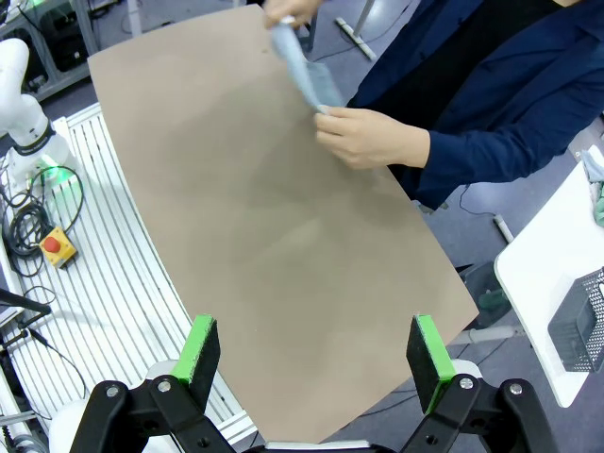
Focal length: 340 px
1. Distance, point (548, 25) to point (173, 290)?
A) 1.013 m
B) 1.580 m
C) 2.466 m
D) 3.849 m
A
2. Could you check if point (548, 25) is closer to the camera than 0.8 m?
A) No
B) Yes
B
3. How far does point (258, 24) lie from the point of view of this shot?
A) 0.208 m
B) 2.051 m
C) 0.956 m
D) 0.446 m
C
4. Q: distance between point (91, 374) and point (373, 415)?
A) 10.026 m
B) 5.081 m
C) 2.575 m
D) 1.305 m
D
5. So how far away from us is point (530, 336) in this picture?
A) 0.458 m
B) 0.816 m
B
6. Need depth of point (173, 290) from the camera.
A) 0.429 m
B) 0.792 m
B
7. Point (373, 415) vs point (508, 100): how much deeper into the scene is the first?
A) 3.542 m
B) 7.034 m
C) 0.898 m
D) 1.783 m
C
